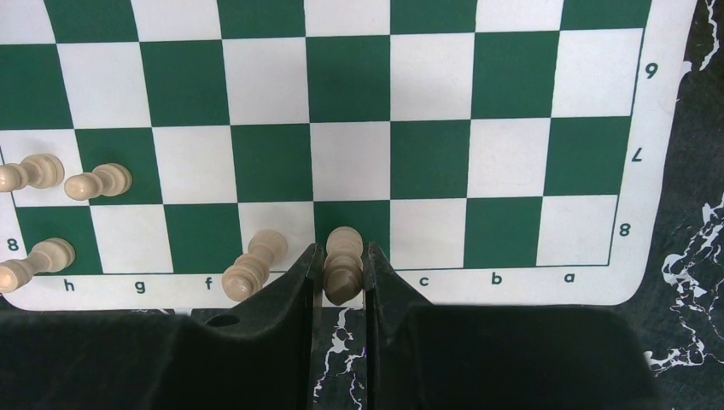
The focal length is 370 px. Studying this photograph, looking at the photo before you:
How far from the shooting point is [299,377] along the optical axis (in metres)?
0.08

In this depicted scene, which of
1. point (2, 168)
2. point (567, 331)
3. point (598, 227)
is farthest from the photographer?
point (598, 227)

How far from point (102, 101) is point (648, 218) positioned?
0.27m

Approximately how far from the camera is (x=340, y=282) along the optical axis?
136mm

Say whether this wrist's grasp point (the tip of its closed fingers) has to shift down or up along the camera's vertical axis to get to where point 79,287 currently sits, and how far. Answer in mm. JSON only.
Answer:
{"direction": "down", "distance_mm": 24}

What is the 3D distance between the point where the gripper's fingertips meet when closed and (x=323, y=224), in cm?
3.7

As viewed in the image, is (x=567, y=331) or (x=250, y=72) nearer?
(x=567, y=331)

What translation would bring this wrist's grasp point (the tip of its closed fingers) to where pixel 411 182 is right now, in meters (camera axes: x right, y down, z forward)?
(0.031, -0.030, 0.028)

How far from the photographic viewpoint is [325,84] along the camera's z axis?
166 millimetres

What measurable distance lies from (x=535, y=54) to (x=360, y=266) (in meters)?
0.12

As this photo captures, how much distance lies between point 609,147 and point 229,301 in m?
0.20

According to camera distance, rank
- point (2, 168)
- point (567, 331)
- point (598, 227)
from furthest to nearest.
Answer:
point (598, 227) → point (2, 168) → point (567, 331)

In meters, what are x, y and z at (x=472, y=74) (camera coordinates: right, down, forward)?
(0.049, -0.060, 0.164)

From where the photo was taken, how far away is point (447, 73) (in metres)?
0.16

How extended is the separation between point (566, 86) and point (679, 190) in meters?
0.08

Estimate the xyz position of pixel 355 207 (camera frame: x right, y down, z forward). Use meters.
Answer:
(-0.003, -0.001, 0.180)

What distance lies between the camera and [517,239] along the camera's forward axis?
184mm

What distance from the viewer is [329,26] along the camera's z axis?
6.28 inches

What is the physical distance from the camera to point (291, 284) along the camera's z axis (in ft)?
0.32

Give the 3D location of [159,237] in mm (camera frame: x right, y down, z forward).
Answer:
(-102, 15, 185)

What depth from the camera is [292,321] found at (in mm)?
77

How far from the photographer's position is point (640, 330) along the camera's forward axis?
0.648 ft

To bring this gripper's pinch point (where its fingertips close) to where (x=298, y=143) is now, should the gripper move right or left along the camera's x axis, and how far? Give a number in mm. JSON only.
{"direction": "left", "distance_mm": 22}

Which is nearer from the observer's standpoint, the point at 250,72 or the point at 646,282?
the point at 250,72

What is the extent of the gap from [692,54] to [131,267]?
0.933 feet

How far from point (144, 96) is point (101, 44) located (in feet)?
0.09
